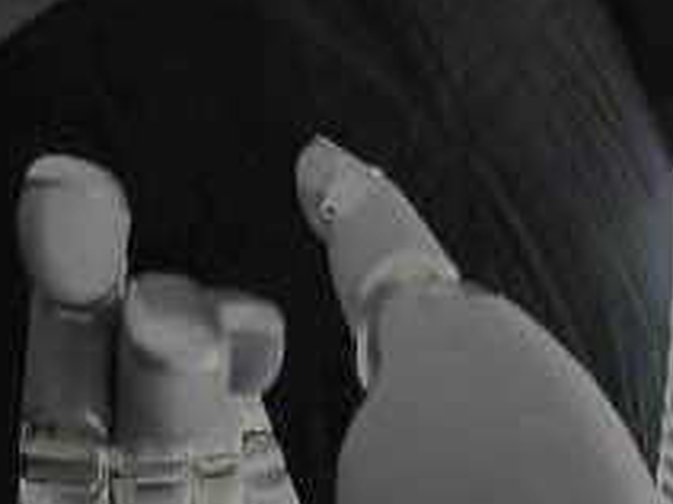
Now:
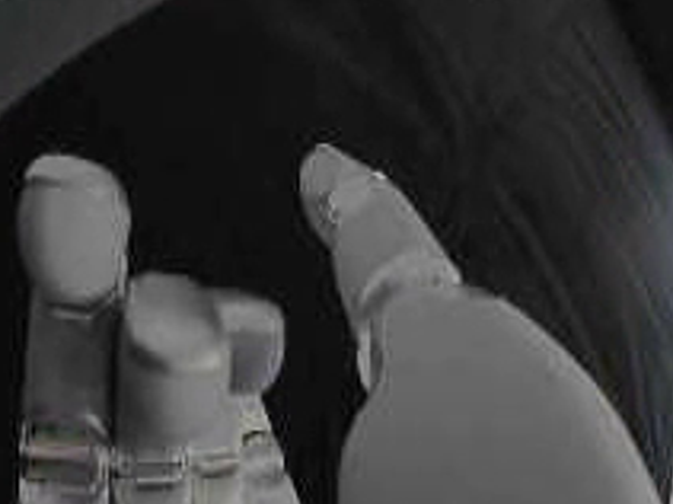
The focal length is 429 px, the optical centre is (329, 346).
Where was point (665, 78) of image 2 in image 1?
[656, 76]
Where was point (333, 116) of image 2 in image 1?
[318, 96]
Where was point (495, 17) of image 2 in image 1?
[486, 6]
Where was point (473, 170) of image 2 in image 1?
[460, 157]
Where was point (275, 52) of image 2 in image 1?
[262, 31]
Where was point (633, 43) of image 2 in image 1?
[624, 40]
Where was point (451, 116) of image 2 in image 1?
[439, 102]
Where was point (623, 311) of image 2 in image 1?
[610, 304]
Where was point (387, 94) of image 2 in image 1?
[374, 76]
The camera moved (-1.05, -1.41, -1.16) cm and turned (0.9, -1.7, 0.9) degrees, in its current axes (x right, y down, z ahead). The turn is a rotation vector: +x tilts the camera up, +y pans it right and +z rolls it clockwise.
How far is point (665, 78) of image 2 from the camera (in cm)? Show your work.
Same point in image 1: (656, 76)
Lens distortion: too large to triangulate
Depth ~ 189.6 cm
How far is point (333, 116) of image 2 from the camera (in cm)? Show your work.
Same point in image 1: (318, 96)
Lens distortion: too large to triangulate
Depth ~ 80.9 cm
